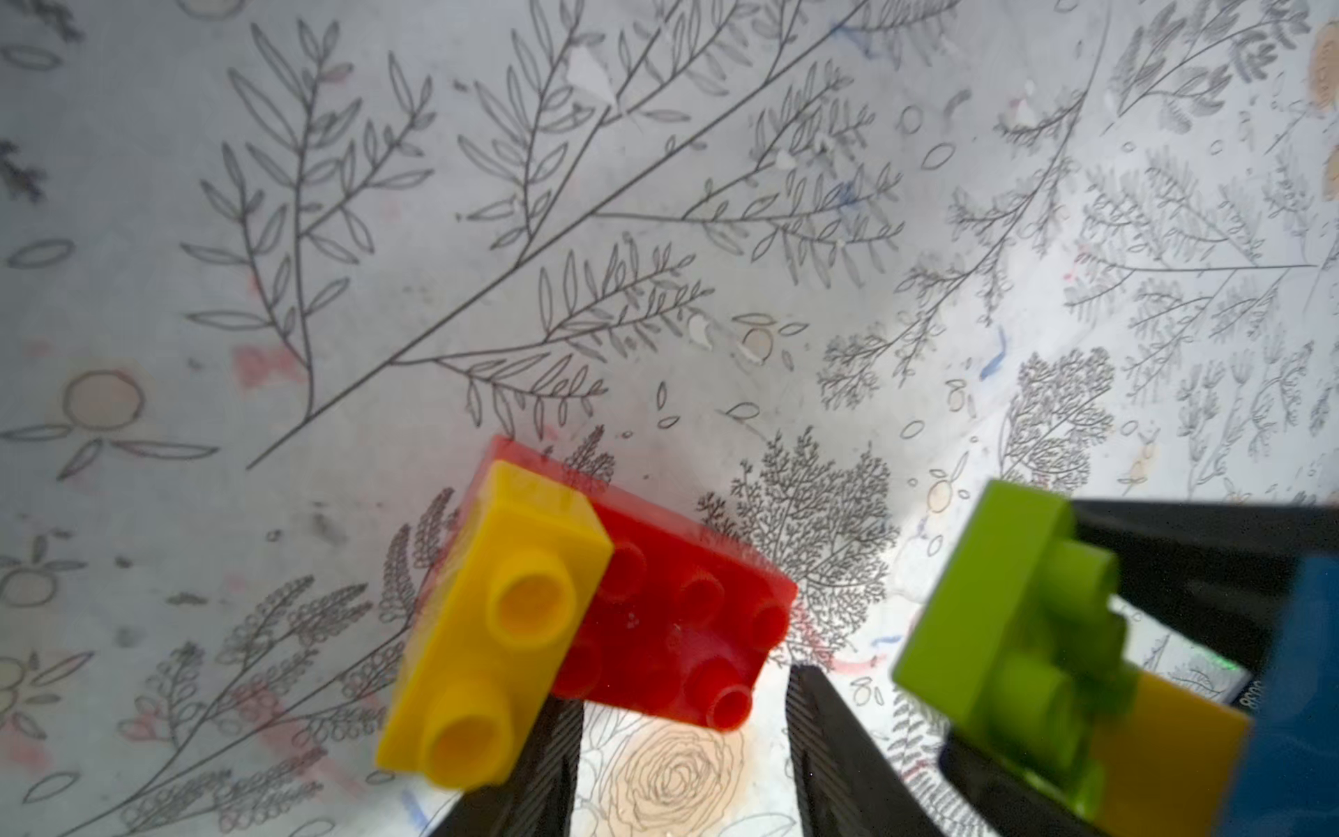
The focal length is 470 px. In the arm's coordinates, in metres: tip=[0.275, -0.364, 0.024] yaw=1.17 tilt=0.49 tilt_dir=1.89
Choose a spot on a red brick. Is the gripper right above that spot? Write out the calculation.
Red brick: pixel (682, 623)
Spot straight below the gripper: (678, 688)
Gap right in the image ≈ -0.004 m
Gap up in the image ≈ 0.020 m
Image right, in the arm's axes = (cos(yaw), sin(yaw)) = (cos(1.17), sin(1.17)) = (0.390, 0.921)
Image up, in the arm's axes = (-sin(yaw), cos(yaw)) = (-0.921, 0.390)
Move = gap right × image right + gap up × image up = -0.004 × (0.390, 0.921) + 0.020 × (-0.921, 0.390) = (-0.020, 0.004) m
Target = tip + move = (0.275, -0.364) + (-0.020, 0.004) = (0.255, -0.360) m
Length of the move = √((-0.020)² + 0.004²) = 0.02040 m
Lined up (within 0.02 m)? 0.02040 ≥ 0.02, so no
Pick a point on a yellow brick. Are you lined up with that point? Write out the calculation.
Yellow brick: pixel (500, 639)
Spot straight below the gripper: (678, 688)
Gap right in the image ≈ -0.033 m
Gap up in the image ≈ 0.034 m
Image right, in the arm's axes = (cos(yaw), sin(yaw)) = (cos(1.17), sin(1.17)) = (0.390, 0.921)
Image up, in the arm's axes = (-sin(yaw), cos(yaw)) = (-0.921, 0.390)
Move = gap right × image right + gap up × image up = -0.033 × (0.390, 0.921) + 0.034 × (-0.921, 0.390) = (-0.044, -0.017) m
Target = tip + move = (0.275, -0.364) + (-0.044, -0.017) = (0.231, -0.381) m
Length of the move = √((-0.044)² + (-0.017)²) = 0.047 m
Lined up (within 0.02 m)? 0.047 ≥ 0.02, so no
